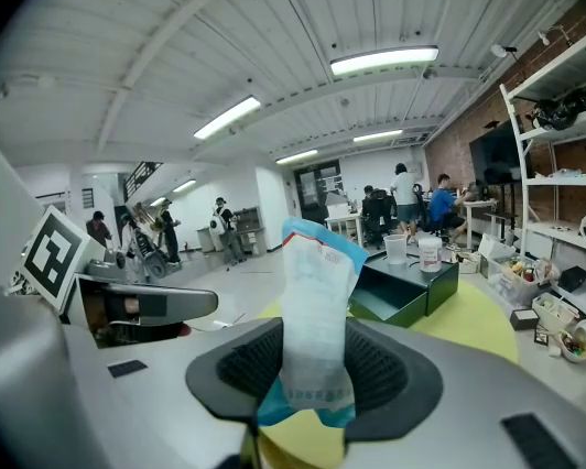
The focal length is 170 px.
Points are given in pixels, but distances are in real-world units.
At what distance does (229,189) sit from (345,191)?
3.727 meters

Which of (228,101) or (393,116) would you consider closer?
(228,101)

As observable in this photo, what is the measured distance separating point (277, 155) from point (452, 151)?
196.94 inches

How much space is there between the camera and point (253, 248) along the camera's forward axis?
468.6cm

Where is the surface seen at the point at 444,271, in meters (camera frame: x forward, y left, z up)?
(0.284, -0.342, -0.085)

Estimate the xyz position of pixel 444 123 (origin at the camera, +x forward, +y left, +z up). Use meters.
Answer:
(2.690, -3.663, 2.835)

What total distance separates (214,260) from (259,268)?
5.160 ft

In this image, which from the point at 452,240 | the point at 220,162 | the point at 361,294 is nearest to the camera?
the point at 361,294

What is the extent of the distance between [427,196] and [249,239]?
5352 millimetres

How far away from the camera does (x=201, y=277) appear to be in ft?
12.008

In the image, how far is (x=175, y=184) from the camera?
18.070 ft

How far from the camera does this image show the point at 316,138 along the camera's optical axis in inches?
177.98

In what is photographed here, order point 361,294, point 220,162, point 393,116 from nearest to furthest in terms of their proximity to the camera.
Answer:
point 361,294, point 393,116, point 220,162

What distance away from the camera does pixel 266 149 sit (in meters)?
4.749

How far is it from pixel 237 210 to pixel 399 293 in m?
5.078

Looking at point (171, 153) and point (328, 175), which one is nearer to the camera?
point (171, 153)

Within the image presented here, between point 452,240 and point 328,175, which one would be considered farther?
point 328,175

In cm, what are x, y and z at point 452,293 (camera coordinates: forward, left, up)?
(29.9, -40.2, -15.3)

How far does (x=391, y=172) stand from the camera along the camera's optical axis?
4.695 m

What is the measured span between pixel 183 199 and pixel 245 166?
2.964 meters

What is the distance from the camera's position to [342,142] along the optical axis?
15.895 feet

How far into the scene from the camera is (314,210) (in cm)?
396.4

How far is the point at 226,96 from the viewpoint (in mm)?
2183
